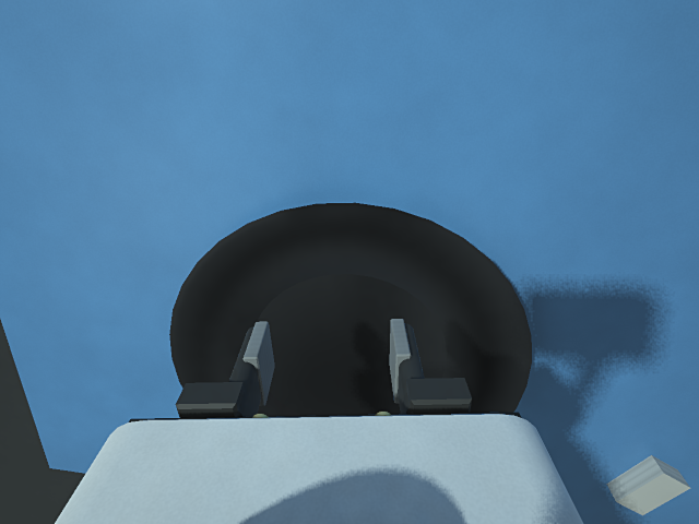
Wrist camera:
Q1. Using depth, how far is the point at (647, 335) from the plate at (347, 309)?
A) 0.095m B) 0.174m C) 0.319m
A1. B) 0.174m

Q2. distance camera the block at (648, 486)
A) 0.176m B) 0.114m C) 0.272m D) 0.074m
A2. C) 0.272m

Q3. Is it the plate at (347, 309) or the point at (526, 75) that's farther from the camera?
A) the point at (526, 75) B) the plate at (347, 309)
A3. B) the plate at (347, 309)

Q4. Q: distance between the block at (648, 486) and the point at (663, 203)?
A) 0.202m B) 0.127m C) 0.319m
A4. A) 0.202m

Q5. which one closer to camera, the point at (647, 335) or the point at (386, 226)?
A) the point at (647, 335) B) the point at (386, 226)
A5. B) the point at (386, 226)

